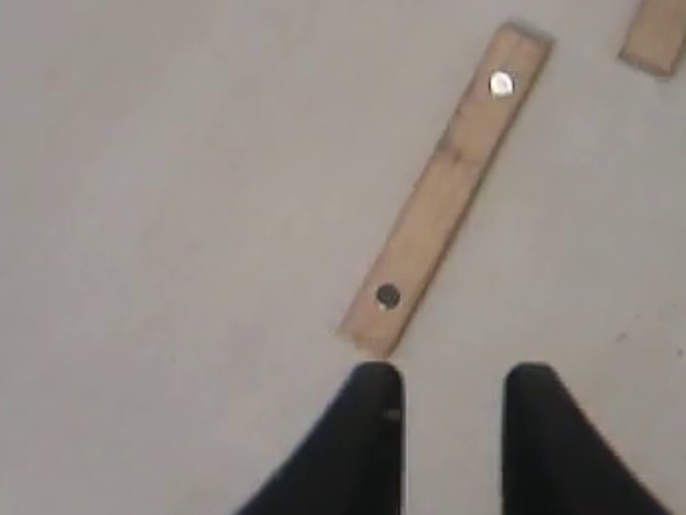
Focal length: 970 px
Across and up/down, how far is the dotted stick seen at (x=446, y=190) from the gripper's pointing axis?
left by 0.2 centimeters; down by 4.1 centimeters
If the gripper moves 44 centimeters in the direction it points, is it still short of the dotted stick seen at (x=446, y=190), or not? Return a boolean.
false
